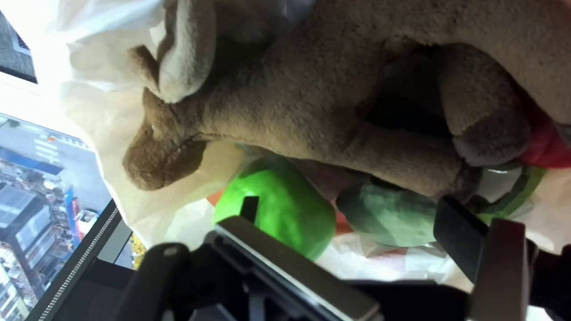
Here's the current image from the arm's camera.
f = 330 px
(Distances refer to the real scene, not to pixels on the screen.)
Question: How far would I have to move to get from the point at (448, 152) to the point at (377, 129) in a straight line? Roughly is fine.
Answer: Approx. 3 centimeters.

Question: Calculate the distance from the point at (130, 39) to the point at (197, 114). Roughly is fine.
Answer: Approx. 4 centimeters.

Question: Estimate depth: the point at (114, 18). Roughly is fine.
Answer: Approx. 11 centimeters.

Question: distance the point at (191, 67) and the point at (546, 163)
Roughly is fine.
Answer: Approx. 15 centimeters.

